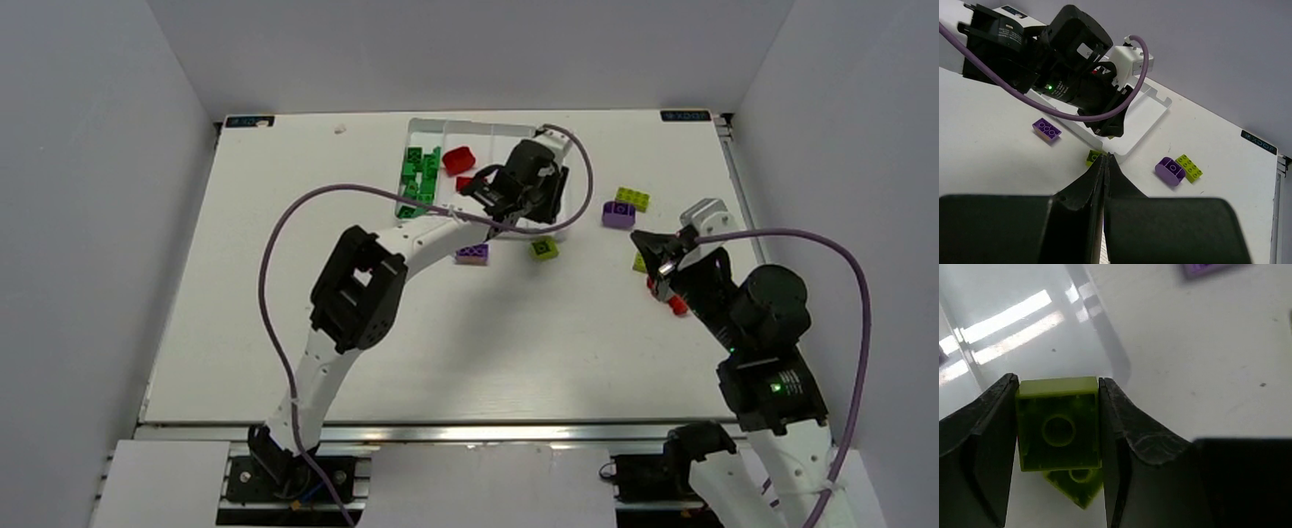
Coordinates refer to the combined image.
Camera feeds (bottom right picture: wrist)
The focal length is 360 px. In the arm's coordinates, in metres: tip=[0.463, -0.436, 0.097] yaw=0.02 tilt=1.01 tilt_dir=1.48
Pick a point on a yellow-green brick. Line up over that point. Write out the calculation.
Yellow-green brick: at (1058, 436)
Spot straight below the gripper: (1059, 384)
Error right in the picture ~ -0.001 m
Error up in the picture ~ -0.019 m
Picture right, in the arm's axes = (cos(yaw), sin(yaw)) = (cos(0.02), sin(0.02)) = (1.000, 0.020)
Picture up, in the arm's axes = (-sin(yaw), cos(yaw)) = (-0.020, 1.000)
Move = error right * picture right + error up * picture up = -0.001 * (1.000, 0.020) + (-0.019) * (-0.020, 1.000) = (-0.001, -0.019) m
Target = tip + move = (0.463, -0.436) + (-0.001, -0.019) = (0.462, -0.455) m
Distance to move = sqrt((-0.001)**2 + (-0.019)**2) = 0.019 m
Lined up to begin with (within 0.02 m)? 0.019 < 0.02, so yes
